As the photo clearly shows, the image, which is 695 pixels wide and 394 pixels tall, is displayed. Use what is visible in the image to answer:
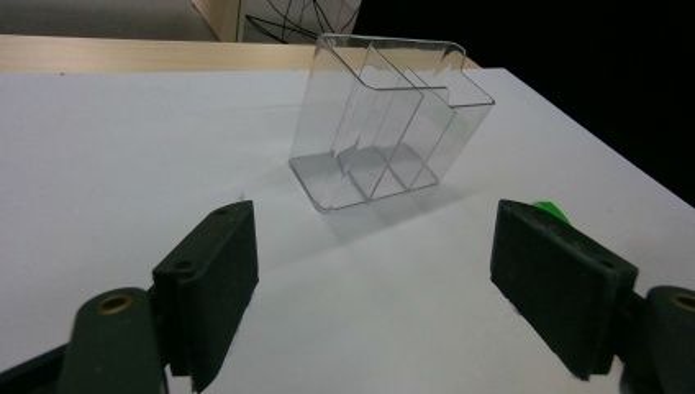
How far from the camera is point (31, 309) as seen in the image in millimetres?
159

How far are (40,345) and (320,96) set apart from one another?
184 mm

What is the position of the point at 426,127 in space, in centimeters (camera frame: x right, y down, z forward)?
(5.2, -4.6, 23.3)

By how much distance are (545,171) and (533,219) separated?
35.8cm

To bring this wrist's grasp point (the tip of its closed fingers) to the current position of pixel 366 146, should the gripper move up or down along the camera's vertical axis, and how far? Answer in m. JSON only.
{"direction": "up", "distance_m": 0.038}

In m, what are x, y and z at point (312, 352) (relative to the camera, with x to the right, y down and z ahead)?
(-0.018, 0.080, 0.184)

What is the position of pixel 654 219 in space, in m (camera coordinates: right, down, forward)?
(0.345, 0.024, 0.396)

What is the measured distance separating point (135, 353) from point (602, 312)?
3.17 inches

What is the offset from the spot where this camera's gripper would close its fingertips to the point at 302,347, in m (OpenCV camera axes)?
(-0.033, 0.070, 0.070)

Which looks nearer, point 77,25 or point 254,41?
point 77,25

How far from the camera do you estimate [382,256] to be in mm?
242

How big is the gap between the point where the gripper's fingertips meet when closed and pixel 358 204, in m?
0.16

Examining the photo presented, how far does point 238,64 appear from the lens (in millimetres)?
399

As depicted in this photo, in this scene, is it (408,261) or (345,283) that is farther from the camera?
(408,261)

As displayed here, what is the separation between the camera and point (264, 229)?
228 mm

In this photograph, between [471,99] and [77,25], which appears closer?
[471,99]

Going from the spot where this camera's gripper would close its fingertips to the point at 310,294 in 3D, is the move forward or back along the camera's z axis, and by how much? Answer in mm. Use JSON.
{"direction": "forward", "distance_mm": 93}

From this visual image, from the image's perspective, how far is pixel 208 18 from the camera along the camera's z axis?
181.5 centimetres

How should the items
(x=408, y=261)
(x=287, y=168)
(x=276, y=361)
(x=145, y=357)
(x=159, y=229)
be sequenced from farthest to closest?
(x=287, y=168)
(x=408, y=261)
(x=159, y=229)
(x=276, y=361)
(x=145, y=357)

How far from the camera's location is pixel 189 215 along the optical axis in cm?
21.8

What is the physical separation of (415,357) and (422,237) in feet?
0.30

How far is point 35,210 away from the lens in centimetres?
19.0

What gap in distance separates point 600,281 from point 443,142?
0.20 metres

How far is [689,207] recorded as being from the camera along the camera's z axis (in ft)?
1.45

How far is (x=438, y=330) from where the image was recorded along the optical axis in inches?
8.47

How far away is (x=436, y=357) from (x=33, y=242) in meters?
0.22

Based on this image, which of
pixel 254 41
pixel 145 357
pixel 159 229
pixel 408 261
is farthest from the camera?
pixel 254 41
